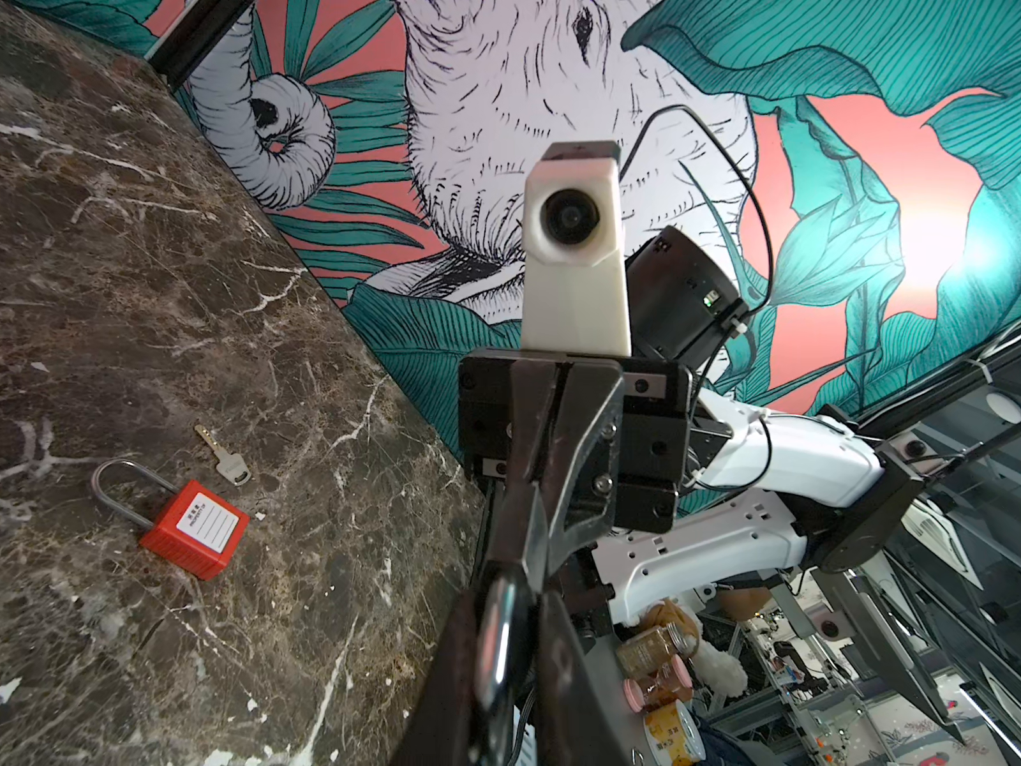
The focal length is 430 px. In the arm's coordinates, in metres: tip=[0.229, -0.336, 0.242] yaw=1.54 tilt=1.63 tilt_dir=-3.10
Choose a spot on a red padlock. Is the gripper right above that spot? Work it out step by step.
Red padlock: pixel (196, 530)
Going straight down, the gripper lands at: (501, 618)
Offset right in the image ~ -0.037 m
Offset up in the image ~ 0.145 m
Image right, in the arm's axes = (cos(yaw), sin(yaw)) = (cos(1.54), sin(1.54)) = (0.031, 1.000)
Image up, in the arm's axes = (-sin(yaw), cos(yaw)) = (-1.000, 0.031)
Move = offset right * image right + offset up * image up = -0.037 * (0.031, 1.000) + 0.145 * (-1.000, 0.031) = (-0.146, -0.033) m
Goal = tip + move = (0.229, -0.336) + (-0.146, -0.033) = (0.083, -0.369) m
Distance to move = sqrt((-0.146)**2 + (-0.033)**2) = 0.150 m
Lined up (within 0.02 m)? 0.150 >= 0.02, so no
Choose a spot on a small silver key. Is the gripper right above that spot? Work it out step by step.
Small silver key: pixel (230, 466)
Going straight down, the gripper lands at: (501, 618)
Offset right in the image ~ -0.048 m
Offset up in the image ~ 0.216 m
Image right, in the arm's axes = (cos(yaw), sin(yaw)) = (cos(1.54), sin(1.54)) = (0.031, 1.000)
Image up, in the arm's axes = (-sin(yaw), cos(yaw)) = (-1.000, 0.031)
Move = offset right * image right + offset up * image up = -0.048 * (0.031, 1.000) + 0.216 * (-1.000, 0.031) = (-0.217, -0.041) m
Goal = tip + move = (0.229, -0.336) + (-0.217, -0.041) = (0.012, -0.377) m
Distance to move = sqrt((-0.217)**2 + (-0.041)**2) = 0.221 m
Lined up (within 0.02 m)? 0.221 >= 0.02, so no
